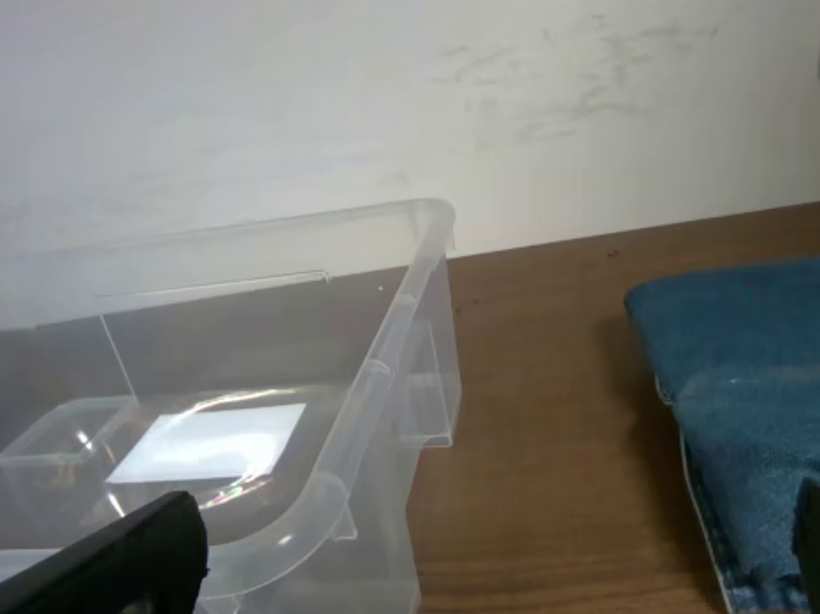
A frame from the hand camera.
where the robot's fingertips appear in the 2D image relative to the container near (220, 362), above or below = below
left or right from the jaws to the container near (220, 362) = left
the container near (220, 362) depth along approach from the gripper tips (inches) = 12.7
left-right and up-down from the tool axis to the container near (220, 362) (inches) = 8.1 to the left / 6.0 down
